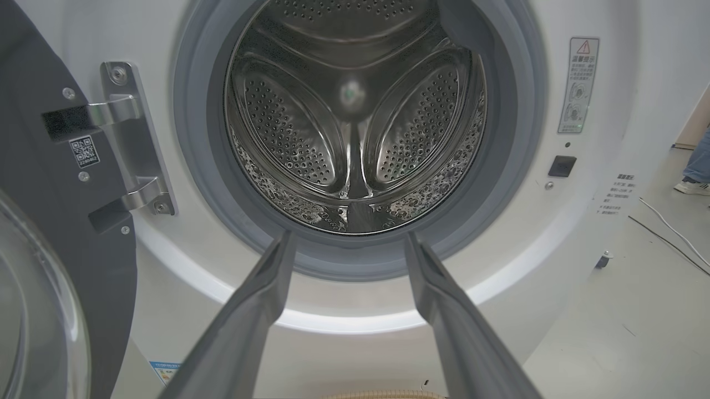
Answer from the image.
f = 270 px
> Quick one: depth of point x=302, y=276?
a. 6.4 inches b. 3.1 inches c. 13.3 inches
c.
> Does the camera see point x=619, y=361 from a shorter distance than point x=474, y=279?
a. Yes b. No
b.
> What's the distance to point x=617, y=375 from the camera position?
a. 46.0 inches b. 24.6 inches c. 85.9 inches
b.
